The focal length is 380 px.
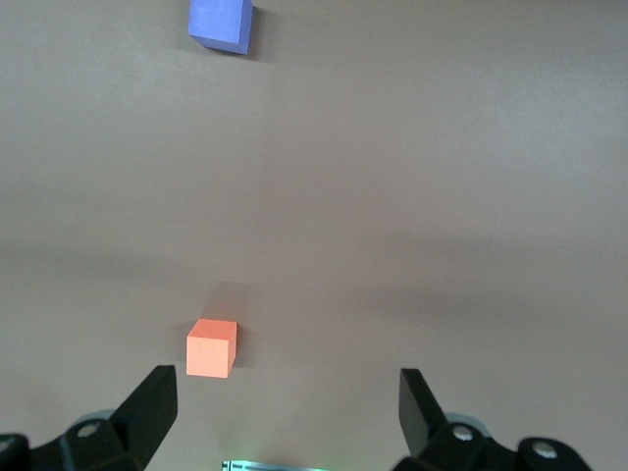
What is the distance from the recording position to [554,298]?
0.589 meters

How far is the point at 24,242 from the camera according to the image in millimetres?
563

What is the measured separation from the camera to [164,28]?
0.492m

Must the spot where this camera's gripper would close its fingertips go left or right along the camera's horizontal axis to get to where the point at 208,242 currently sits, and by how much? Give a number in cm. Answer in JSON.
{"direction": "left", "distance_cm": 15.0}

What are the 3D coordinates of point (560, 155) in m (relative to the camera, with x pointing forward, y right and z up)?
(0.534, 0.347, 0.116)

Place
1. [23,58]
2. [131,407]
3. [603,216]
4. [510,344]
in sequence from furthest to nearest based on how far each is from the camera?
[510,344], [603,216], [23,58], [131,407]

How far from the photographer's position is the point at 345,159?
0.535 metres

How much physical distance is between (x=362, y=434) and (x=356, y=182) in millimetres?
434

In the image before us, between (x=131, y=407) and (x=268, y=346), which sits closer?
(x=131, y=407)

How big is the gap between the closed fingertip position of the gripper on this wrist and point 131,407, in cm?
6.6

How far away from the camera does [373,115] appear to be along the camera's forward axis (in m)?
0.520

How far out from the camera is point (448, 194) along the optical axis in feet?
1.797

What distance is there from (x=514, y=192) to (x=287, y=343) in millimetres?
412

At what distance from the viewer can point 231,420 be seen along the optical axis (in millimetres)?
644

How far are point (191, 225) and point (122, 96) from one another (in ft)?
0.646

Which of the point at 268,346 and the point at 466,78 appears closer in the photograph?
the point at 466,78

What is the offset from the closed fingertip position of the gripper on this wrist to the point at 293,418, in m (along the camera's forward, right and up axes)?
(0.480, -0.028, -0.249)

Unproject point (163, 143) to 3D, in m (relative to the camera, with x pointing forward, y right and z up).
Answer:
(0.528, -0.214, 0.130)

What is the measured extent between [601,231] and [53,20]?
81.7cm

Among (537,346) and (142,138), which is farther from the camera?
(537,346)

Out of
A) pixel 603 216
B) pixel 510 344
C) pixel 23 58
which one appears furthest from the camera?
pixel 510 344

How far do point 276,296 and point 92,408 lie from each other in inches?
14.88

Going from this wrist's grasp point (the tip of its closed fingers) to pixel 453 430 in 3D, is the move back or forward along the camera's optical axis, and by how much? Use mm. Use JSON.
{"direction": "back", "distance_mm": 59}

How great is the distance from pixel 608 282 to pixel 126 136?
750 millimetres

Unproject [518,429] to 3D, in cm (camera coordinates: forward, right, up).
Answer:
(64.9, 34.9, -33.2)

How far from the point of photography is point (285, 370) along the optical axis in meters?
0.620

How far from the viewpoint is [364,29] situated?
49.3 centimetres
